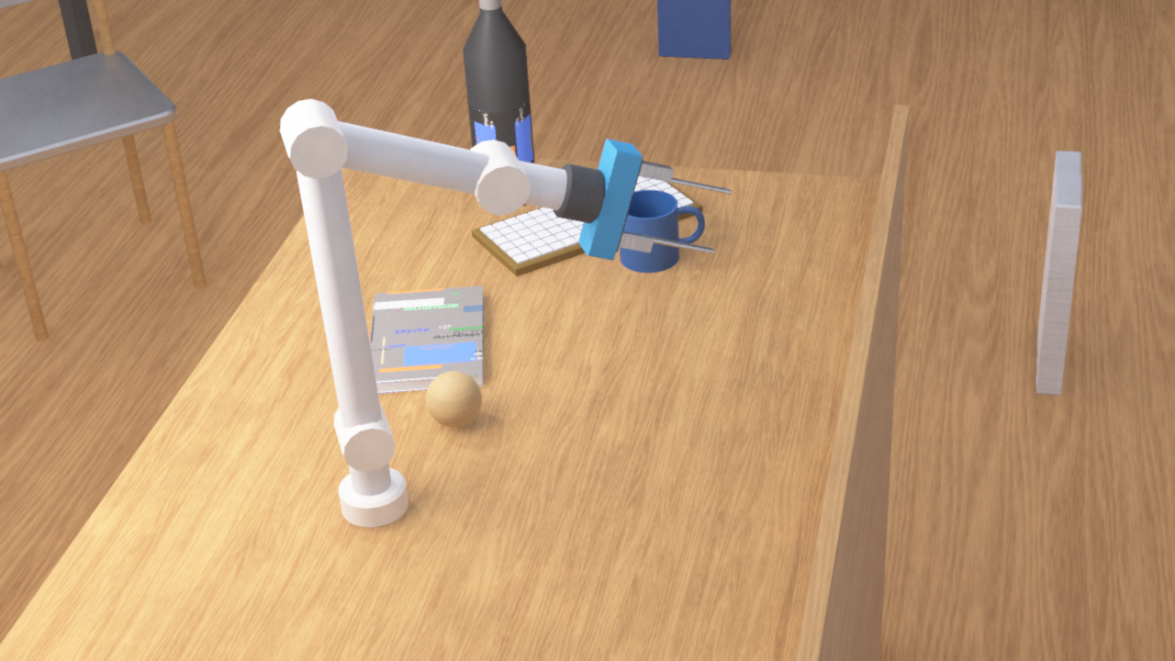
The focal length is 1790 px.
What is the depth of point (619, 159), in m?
1.87
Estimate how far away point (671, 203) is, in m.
2.42
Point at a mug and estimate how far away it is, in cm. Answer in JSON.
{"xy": [656, 222], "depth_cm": 236.9}
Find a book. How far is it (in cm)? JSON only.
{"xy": [427, 337], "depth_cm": 227.5}
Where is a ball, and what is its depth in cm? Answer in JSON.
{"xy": [453, 398], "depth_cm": 209.5}
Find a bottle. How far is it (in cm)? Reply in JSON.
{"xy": [498, 83], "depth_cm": 246.8}
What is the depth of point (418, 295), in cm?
236.2
